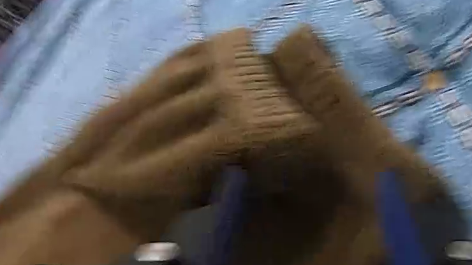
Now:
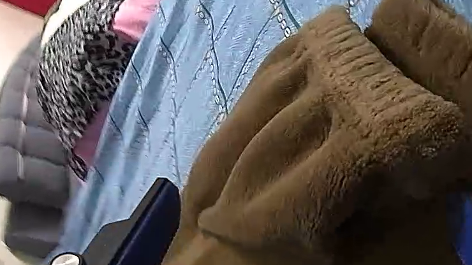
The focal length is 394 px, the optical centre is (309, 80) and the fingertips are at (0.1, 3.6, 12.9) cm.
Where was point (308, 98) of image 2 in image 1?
[203, 93]
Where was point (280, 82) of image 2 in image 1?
[181, 76]
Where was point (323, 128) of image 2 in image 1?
[207, 119]
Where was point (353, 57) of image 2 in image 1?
[246, 73]
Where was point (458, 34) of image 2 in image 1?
[333, 81]
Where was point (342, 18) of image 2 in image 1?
[244, 39]
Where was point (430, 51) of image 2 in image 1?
[310, 86]
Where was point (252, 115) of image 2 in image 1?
[148, 97]
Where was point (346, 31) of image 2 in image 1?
[245, 51]
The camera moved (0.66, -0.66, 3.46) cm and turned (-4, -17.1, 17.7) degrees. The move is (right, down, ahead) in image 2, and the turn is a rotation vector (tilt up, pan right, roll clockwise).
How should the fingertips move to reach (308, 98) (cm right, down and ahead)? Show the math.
Match in image 1: (203, 93)
Lens distortion: too large to triangulate
Depth ≈ 14.8 cm
Right of the camera = (x − centre x) × depth / focal length = (308 − 309) × 14.8 / 394 = 0.0 cm
Down from the camera = (y − centre y) × depth / focal length = (98 − 80) × 14.8 / 394 = 0.7 cm
Offset = (right, down, depth) − fingertips = (0.0, 0.7, 14.8) − (0.1, 3.6, 12.9) = (-0.1, -2.9, 1.9) cm
Is that point where the fingertips would close? no
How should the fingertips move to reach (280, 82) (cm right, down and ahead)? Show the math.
Match in image 1: (181, 76)
Lens distortion: too large to triangulate
Depth ≈ 16.7 cm
Right of the camera = (x − centre x) × depth / focal length = (280 − 309) × 16.7 / 394 = -1.2 cm
Down from the camera = (y − centre y) × depth / focal length = (82 − 80) × 16.7 / 394 = 0.1 cm
Offset = (right, down, depth) − fingertips = (-1.2, 0.1, 16.7) − (0.1, 3.6, 12.9) = (-1.3, -3.5, 3.8) cm
Is that point where the fingertips would close? no
